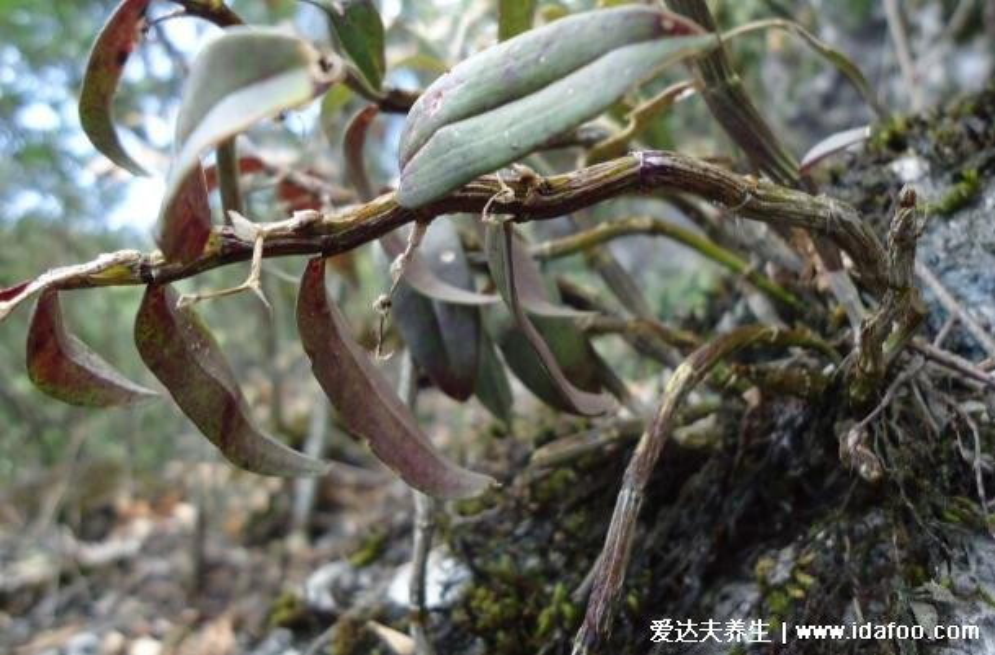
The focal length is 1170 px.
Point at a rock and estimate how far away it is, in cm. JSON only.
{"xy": [435, 582], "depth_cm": 27.0}
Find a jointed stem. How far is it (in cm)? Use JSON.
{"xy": [673, 234], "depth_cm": 26.4}
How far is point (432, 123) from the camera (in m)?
0.17
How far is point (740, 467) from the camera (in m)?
0.24
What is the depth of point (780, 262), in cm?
26.1
